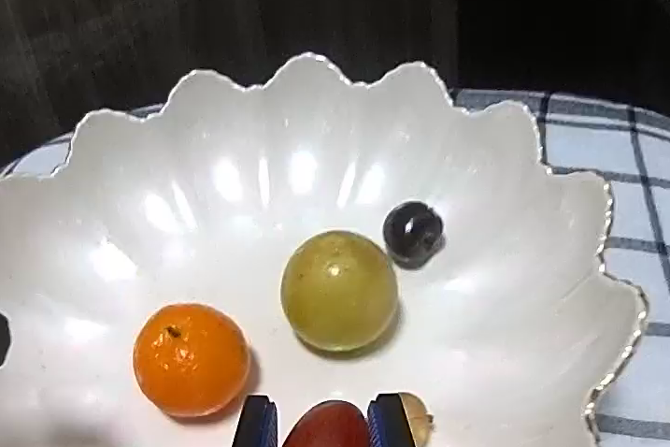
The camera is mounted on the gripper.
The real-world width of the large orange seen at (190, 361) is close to 4.6 cm.
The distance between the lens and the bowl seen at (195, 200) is 30.8 cm.
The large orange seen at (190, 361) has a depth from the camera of 20.8 cm.
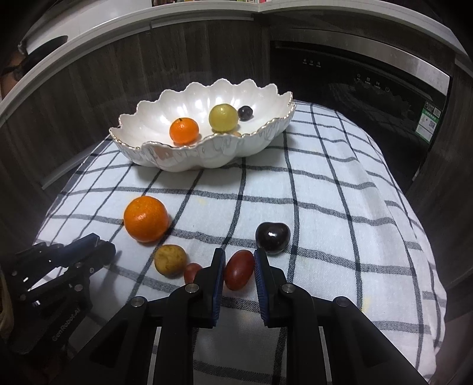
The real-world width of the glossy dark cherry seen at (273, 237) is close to 2.8 cm.
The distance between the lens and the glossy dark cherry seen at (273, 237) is 13.7 cm.
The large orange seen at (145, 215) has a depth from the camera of 14.4 cm.
